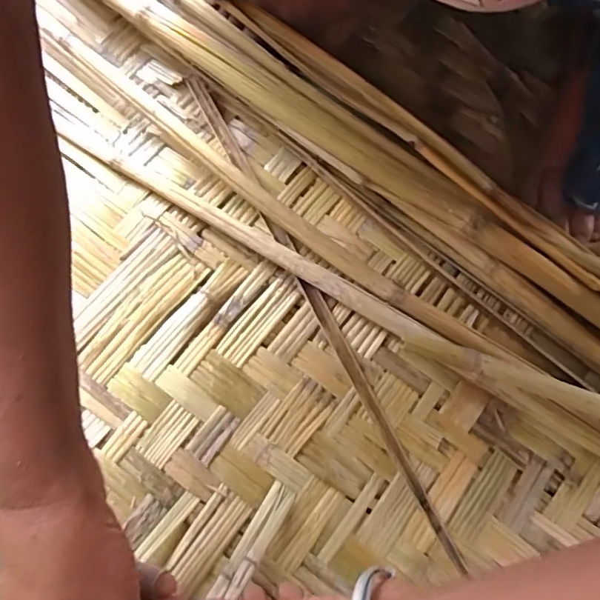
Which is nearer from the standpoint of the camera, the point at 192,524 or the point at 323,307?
the point at 192,524

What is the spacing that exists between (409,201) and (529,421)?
17.5 centimetres

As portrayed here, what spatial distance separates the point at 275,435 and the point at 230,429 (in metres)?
0.032

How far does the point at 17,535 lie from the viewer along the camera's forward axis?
0.704ft

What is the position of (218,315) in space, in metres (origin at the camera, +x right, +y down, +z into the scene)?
(-0.060, 0.011, 0.373)

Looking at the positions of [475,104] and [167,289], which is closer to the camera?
[167,289]

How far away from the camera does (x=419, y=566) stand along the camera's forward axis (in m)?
0.332

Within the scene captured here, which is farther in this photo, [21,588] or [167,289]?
[167,289]

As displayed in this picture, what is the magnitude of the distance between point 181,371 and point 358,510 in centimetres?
15.4

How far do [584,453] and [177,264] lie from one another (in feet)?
1.051

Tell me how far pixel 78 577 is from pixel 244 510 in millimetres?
135

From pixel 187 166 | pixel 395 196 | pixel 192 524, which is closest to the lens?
pixel 192 524

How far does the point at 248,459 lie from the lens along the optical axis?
347mm

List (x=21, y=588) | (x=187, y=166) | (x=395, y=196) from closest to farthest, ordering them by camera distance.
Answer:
(x=21, y=588) → (x=395, y=196) → (x=187, y=166)

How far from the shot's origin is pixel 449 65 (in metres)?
0.443

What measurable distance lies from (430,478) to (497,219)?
0.184 m

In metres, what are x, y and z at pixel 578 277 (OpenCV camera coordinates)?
(0.186, -0.015, 0.339)

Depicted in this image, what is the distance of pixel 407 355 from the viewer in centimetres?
36.9

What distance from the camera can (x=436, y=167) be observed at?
375mm

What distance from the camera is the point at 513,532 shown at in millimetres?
338

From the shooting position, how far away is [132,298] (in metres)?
0.374

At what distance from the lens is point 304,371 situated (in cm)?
36.5

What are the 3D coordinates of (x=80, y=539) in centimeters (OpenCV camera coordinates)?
(-9.6, 10.5, 22.2)
